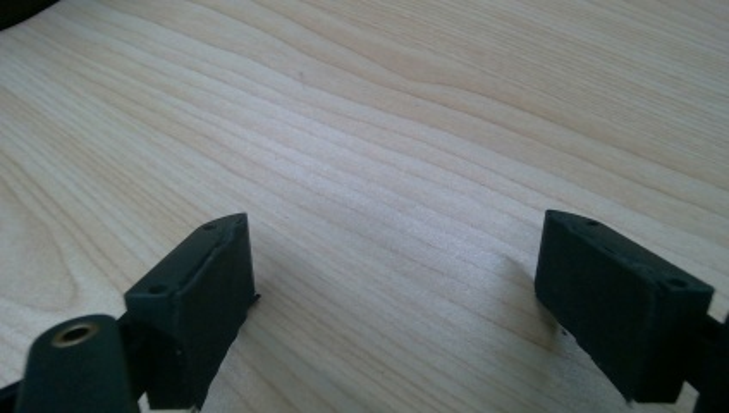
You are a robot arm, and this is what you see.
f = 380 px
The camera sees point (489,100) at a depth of 13.8 centimeters.
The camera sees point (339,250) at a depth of 11.0 centimeters.
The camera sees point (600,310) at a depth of 7.0 centimeters.
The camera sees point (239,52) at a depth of 15.0 centimeters.
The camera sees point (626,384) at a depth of 6.5 centimeters.
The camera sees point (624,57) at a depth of 14.9 centimeters.
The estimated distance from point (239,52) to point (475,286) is 12.5 centimeters.
